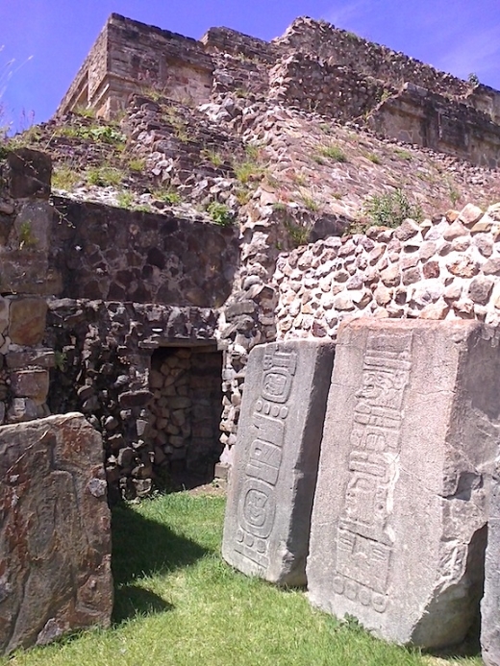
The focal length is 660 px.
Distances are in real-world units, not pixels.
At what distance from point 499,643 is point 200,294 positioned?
5.50 m

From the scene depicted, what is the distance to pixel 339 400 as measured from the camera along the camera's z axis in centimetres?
404

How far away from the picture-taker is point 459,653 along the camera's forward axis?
10.8ft

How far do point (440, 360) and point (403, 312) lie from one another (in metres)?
1.99

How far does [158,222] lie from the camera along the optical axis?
7676 millimetres

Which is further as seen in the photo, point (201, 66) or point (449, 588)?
point (201, 66)

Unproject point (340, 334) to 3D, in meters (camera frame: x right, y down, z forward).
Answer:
(0.58, 0.01, 4.19)

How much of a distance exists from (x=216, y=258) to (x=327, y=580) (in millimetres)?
4781

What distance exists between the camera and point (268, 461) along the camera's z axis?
14.5 ft

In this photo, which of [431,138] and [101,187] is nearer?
[101,187]

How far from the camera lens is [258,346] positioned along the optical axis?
4855 mm

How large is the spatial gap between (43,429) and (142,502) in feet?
11.2

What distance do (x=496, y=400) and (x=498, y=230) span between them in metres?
1.66

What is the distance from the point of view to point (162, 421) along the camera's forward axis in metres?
8.01

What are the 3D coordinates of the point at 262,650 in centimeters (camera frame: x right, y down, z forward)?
(7, 161, 335)

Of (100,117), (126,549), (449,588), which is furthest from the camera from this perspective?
(100,117)

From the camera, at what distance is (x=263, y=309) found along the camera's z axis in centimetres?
741

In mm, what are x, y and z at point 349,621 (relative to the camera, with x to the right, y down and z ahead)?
(541, 1568, 3578)

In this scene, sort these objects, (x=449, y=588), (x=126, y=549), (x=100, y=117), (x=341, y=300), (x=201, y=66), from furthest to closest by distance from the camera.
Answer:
1. (x=201, y=66)
2. (x=100, y=117)
3. (x=341, y=300)
4. (x=126, y=549)
5. (x=449, y=588)

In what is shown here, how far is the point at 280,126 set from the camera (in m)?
10.7

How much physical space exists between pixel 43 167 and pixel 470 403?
303cm

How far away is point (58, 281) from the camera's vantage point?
4.30m
